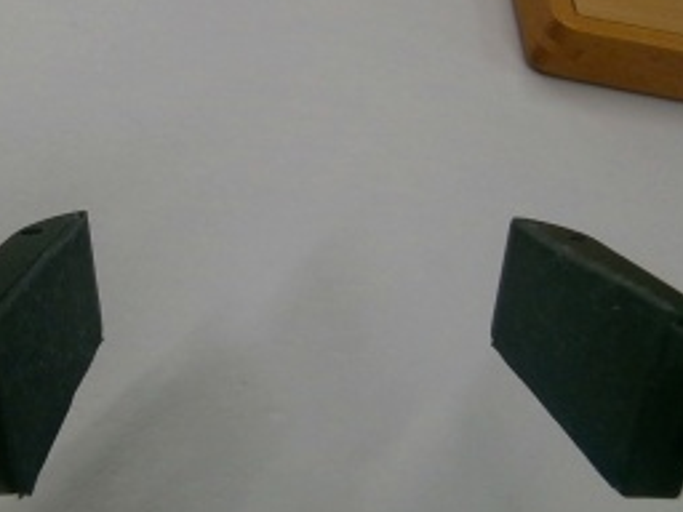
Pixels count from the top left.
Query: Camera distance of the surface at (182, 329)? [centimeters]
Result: 13.7 cm.
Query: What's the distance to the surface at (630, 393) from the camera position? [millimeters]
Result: 83 mm.
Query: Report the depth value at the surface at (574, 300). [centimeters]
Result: 9.4 cm.
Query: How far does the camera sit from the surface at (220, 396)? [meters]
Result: 0.130 m.
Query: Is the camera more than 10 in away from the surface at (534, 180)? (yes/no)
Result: No.
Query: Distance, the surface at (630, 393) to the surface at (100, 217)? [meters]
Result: 0.125 m.
